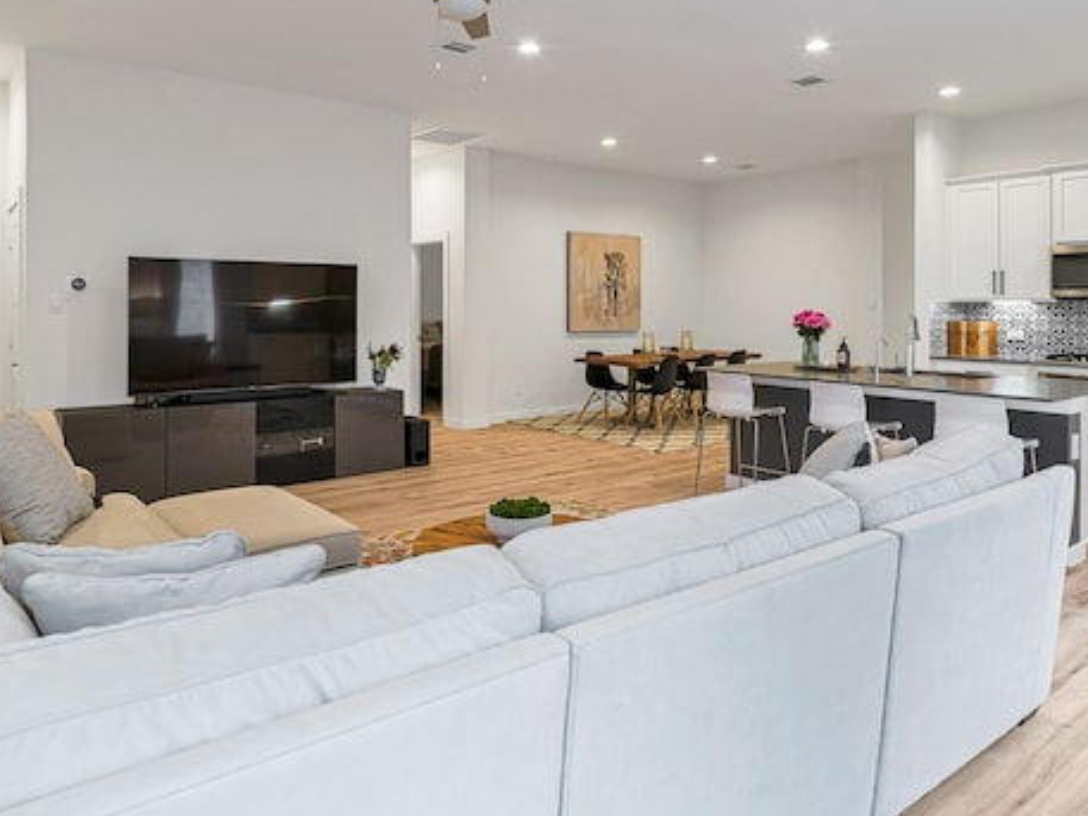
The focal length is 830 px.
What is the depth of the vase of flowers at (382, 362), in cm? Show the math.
Opposite edges: (382, 344), (382, 386)
True size: about 33.5 cm
Size in pixels = 386 - 344 = 42 px
Distance = focal length * true size / size in pixels = 830 * 33.5 / 42 = 662.0 cm
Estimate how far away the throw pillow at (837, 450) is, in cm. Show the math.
Opposite edges: (801, 466), (874, 441)
True size: about 26.5 cm
Size in pixels = sqrt((874 - 801)^2 + (466 - 441)^2) = 77 px
Distance = focal length * true size / size in pixels = 830 * 26.5 / 77 = 285.6 cm
